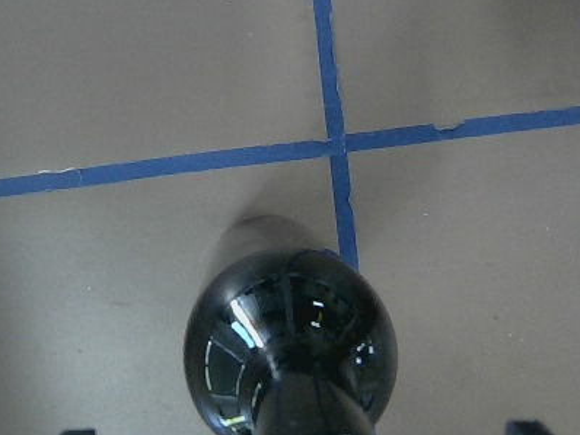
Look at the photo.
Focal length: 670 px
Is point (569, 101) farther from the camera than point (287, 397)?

yes

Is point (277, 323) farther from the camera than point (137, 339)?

no

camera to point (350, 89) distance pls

The camera depth at point (350, 89) is 36.8 cm.

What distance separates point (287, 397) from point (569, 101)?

The distance of point (287, 397) from point (569, 101) is about 28.0 cm.

